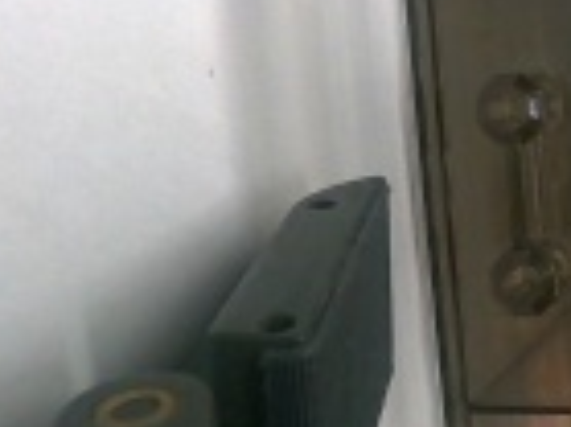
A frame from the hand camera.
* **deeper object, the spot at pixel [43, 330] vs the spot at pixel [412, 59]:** the spot at pixel [412, 59]
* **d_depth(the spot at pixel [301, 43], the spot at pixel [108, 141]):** 3 cm
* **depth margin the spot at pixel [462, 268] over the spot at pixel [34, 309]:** 6 cm
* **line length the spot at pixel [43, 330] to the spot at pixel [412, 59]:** 8 cm
